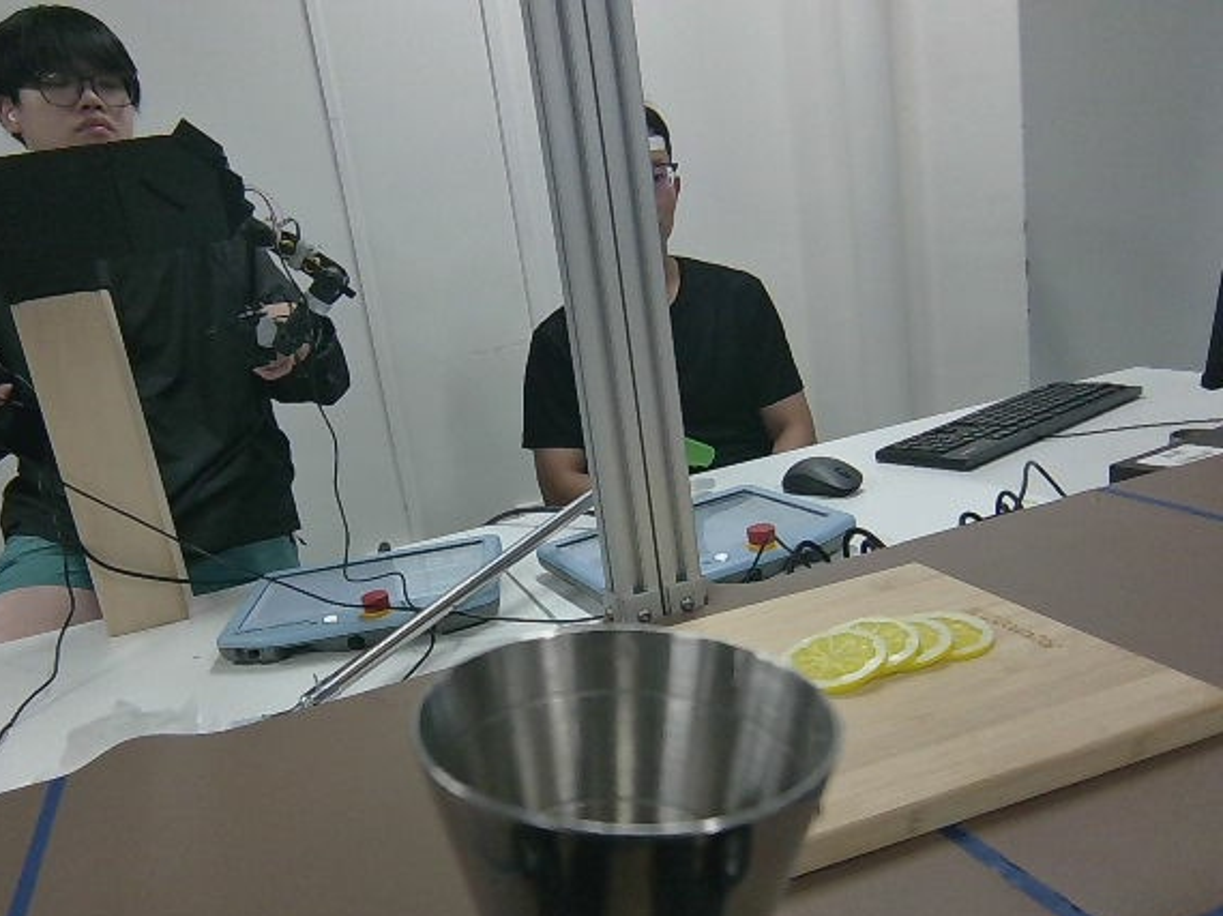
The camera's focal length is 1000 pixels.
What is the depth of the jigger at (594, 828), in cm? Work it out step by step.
Actual size ≈ 5.4 cm
Edge pixels: (447, 828), (805, 828)
Size in the image = 805 − 447 = 358 px
Distance = focal length × actual size / size in the image = 1000 × 5.4 / 358 = 15.1 cm
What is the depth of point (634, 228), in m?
0.616
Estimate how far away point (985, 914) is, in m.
0.373
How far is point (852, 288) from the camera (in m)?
2.736
